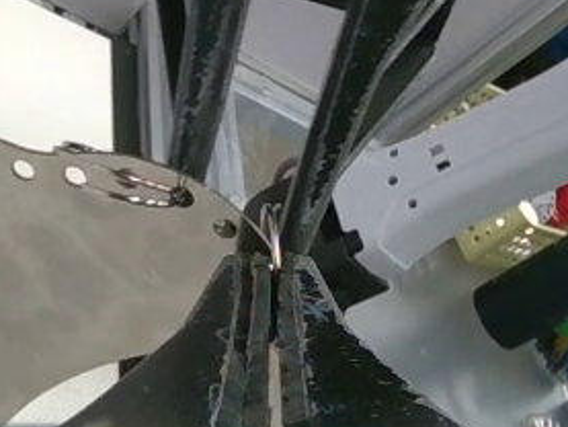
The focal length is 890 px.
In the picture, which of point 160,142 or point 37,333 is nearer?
point 37,333

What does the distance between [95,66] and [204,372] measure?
2.008 feet

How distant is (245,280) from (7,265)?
6.7 cm

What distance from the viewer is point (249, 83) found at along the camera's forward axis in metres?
0.809

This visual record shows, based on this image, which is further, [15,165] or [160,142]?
[160,142]

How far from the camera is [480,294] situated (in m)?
0.869

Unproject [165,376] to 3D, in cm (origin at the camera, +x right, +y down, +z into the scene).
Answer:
(-1.2, 1.7, 9.3)

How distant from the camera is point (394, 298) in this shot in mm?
780

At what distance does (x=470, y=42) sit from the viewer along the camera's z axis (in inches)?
32.32

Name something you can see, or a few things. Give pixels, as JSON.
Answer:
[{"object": "keyring", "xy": [160, 193]}]

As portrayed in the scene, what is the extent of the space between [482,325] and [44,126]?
18.36 inches

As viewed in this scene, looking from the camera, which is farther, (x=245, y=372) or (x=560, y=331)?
(x=560, y=331)

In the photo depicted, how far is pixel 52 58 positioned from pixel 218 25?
0.519 metres

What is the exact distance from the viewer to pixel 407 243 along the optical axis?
51.2 cm

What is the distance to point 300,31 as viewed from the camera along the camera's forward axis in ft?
2.617

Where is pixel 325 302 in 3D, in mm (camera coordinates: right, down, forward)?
(5, 11, 117)

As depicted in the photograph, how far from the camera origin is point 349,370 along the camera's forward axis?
0.310 feet

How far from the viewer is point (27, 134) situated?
1.941 ft
